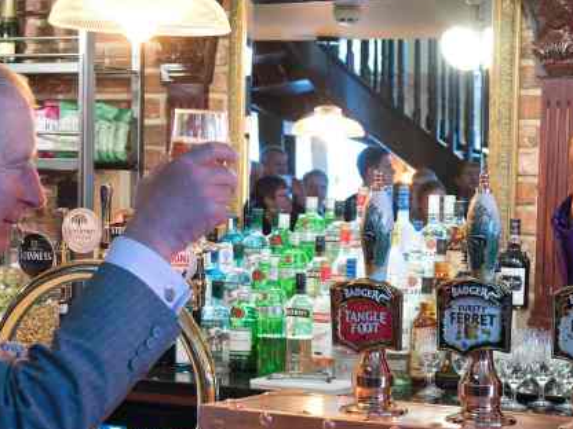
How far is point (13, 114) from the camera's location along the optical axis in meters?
1.48

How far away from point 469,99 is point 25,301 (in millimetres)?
3622

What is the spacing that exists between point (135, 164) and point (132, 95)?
320 millimetres

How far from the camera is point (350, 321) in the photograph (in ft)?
6.77

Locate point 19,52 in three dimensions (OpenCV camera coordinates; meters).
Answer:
(-1.19, -0.72, 6.24)

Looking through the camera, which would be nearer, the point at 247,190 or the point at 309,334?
the point at 309,334

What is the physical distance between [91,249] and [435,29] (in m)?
2.29

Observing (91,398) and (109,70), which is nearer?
(91,398)

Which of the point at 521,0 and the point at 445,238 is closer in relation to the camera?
the point at 445,238

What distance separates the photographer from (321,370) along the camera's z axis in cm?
388

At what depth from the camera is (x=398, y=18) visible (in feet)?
19.4

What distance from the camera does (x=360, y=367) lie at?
206cm

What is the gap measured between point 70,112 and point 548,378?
3.03 m

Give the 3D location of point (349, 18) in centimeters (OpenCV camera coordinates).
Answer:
(28, -86, 605)

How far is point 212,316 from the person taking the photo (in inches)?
167

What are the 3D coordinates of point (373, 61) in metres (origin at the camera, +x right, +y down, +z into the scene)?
(0.38, -0.67, 6.03)

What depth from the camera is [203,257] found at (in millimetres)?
4331

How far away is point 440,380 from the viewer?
3.82 m

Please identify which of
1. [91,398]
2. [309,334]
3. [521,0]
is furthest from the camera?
[521,0]

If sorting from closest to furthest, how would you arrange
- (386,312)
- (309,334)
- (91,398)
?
(91,398) → (386,312) → (309,334)

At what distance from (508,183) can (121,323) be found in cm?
435

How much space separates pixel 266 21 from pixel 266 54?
147 millimetres

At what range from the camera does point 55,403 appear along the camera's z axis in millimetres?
1321
